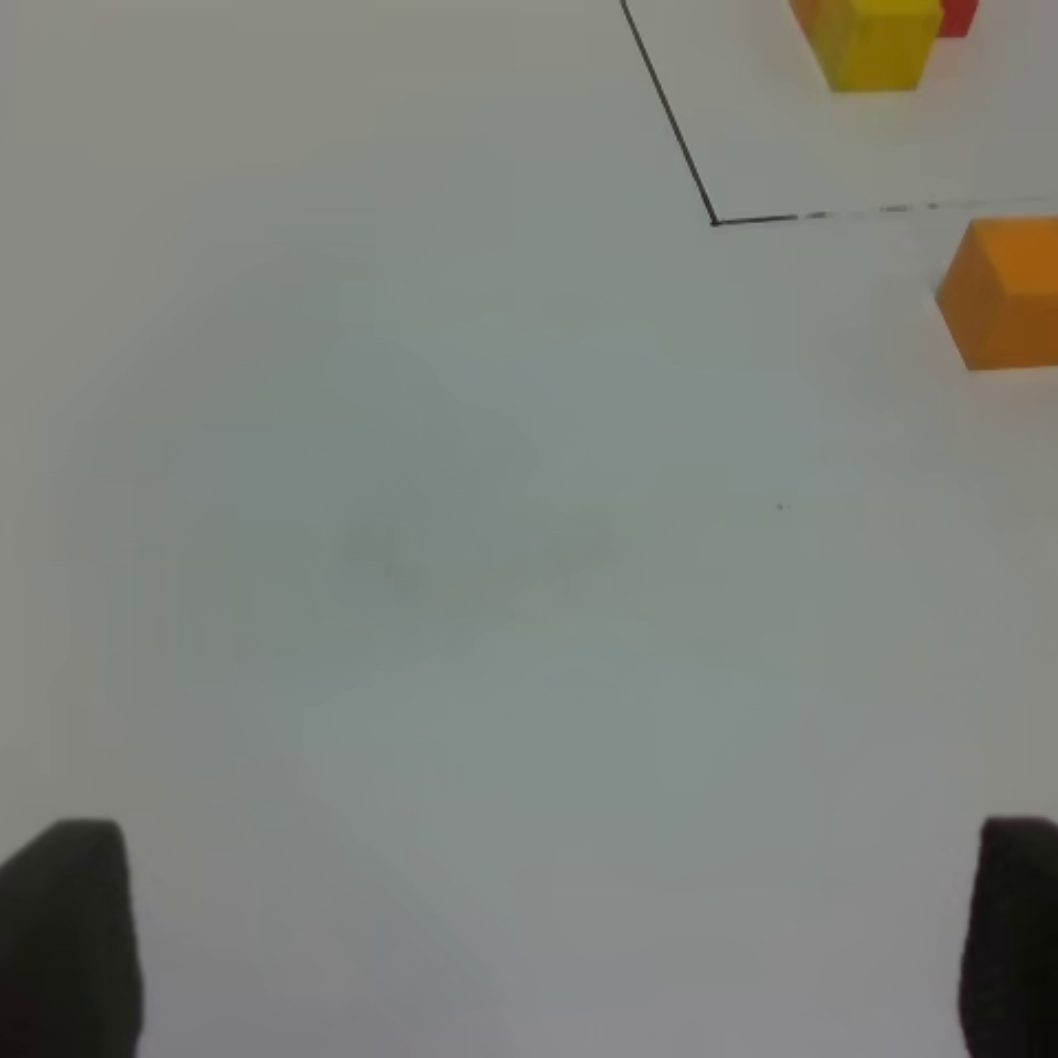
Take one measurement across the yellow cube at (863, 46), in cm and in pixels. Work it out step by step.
Physical span ≈ 5.0 cm
Edge pixels: (814, 46), (931, 46)
Span in the image = 931 - 814 = 117 px
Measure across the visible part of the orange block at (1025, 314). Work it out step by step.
Physical span ≈ 5.3 cm
Edge pixels: (1022, 220), (1027, 367)
Span in the image = √((1027 - 1022)² + (367 - 220)²) = 147 px
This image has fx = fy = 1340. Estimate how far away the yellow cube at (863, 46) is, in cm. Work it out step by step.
Depth = focal length · physical span / span in the image = 1340 · 5.0 / 117 = 57.3 cm
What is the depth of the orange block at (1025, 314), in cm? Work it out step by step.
Depth = focal length · physical span / span in the image = 1340 · 5.3 / 147 = 48.3 cm
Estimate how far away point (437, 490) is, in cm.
44.7
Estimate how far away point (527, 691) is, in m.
0.404
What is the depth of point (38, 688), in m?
0.395
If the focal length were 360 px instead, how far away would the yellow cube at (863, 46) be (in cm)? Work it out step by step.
Depth = focal length · physical span / span in the image = 360 · 5.0 / 117 = 15.4 cm
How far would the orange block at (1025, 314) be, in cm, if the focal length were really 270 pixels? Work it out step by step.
Depth = focal length · physical span / span in the image = 270 · 5.3 / 147 = 9.7 cm
